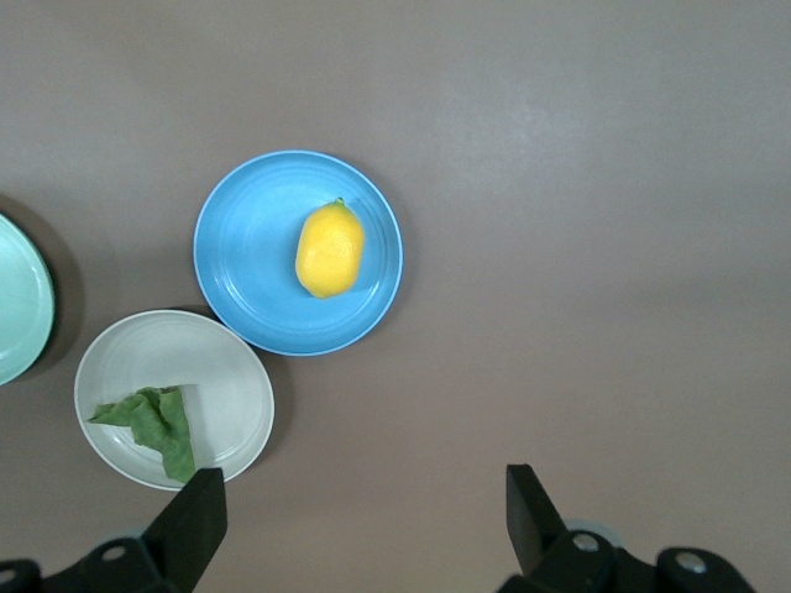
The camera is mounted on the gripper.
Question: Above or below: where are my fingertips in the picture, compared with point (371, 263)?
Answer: below

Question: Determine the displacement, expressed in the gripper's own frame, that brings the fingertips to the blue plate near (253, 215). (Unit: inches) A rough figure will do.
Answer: left: 5 in / up: 4 in / forward: 13 in

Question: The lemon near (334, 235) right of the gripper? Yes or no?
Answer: no

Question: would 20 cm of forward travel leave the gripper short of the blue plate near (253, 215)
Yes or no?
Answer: yes

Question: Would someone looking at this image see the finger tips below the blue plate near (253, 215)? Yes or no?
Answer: yes

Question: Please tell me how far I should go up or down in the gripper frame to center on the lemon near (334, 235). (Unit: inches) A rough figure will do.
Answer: up: 3 in

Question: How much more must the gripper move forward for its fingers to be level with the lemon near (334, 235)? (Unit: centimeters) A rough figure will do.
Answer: approximately 27 cm

